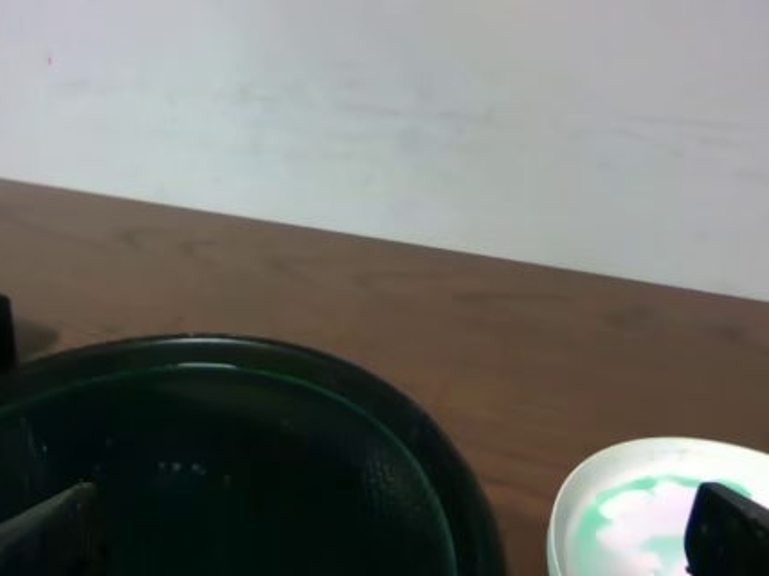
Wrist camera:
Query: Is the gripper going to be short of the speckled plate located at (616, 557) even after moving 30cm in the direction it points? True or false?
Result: false
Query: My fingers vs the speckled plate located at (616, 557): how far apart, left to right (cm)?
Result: right 10.9cm
